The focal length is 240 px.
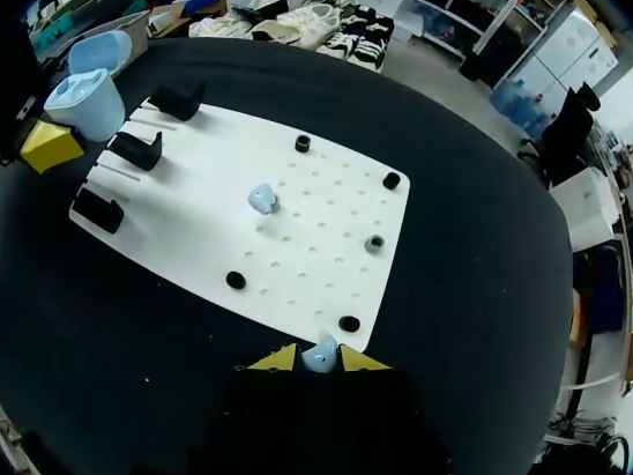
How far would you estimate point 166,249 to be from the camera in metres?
0.155

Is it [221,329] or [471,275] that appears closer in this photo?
[221,329]

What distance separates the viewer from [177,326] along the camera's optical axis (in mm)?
147

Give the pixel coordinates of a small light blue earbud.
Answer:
(319, 355)

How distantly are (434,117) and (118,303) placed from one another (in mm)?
394

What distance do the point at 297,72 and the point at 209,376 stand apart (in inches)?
12.67

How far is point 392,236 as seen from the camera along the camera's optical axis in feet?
0.611

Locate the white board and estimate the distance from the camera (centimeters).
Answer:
(314, 213), 18.1 centimeters

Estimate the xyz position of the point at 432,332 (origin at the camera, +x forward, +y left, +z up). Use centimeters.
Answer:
(17.5, -9.7, -7.7)

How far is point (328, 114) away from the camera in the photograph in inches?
8.96

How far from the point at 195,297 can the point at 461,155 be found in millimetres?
315

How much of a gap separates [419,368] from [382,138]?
219mm

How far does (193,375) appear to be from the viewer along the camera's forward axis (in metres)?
0.139

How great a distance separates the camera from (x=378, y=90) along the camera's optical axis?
0.259m

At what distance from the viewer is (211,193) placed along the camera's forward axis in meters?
0.173

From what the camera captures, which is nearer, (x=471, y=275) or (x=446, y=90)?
(x=471, y=275)

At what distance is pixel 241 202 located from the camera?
0.573 ft

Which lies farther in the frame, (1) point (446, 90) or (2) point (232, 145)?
(1) point (446, 90)

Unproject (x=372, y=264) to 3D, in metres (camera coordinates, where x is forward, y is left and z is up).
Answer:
(0.176, -0.041, -0.019)
